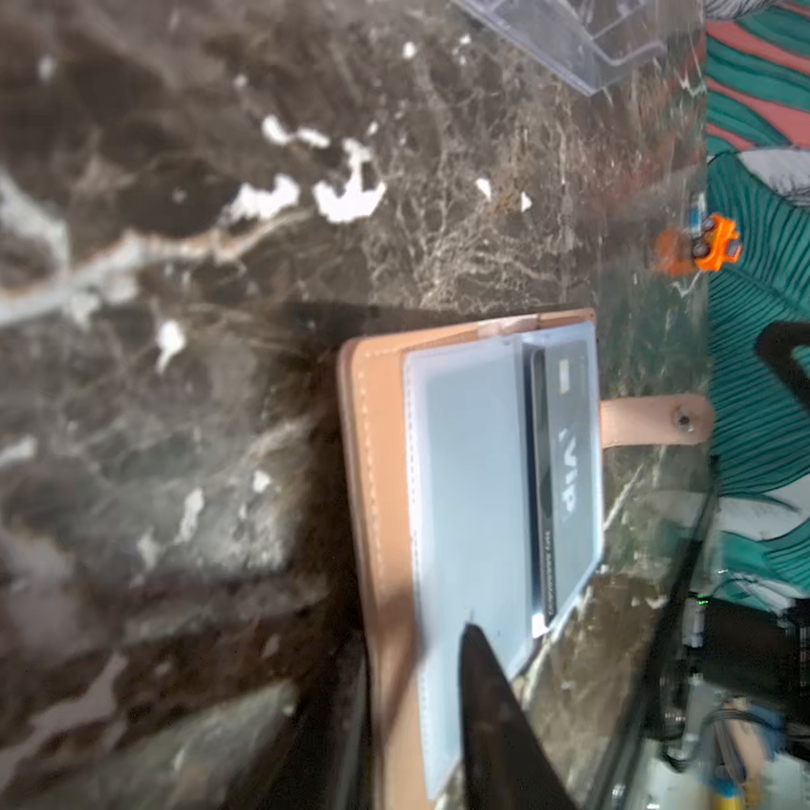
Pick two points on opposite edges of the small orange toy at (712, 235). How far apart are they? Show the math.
Real size ≈ 4.4 cm
Endpoints: (705, 217), (724, 264)
Apparent size = sqrt((724 - 705)^2 + (264 - 217)^2) = 51 px
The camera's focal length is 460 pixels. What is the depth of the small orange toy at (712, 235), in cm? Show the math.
Distance = focal length * real size / apparent size = 460 * 4.4 / 51 = 39.7 cm
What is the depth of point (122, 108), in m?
0.063
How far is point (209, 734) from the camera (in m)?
0.074
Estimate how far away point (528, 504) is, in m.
0.137
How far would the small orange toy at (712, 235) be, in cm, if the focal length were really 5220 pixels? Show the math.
Distance = focal length * real size / apparent size = 5220 * 4.4 / 51 = 450.4 cm
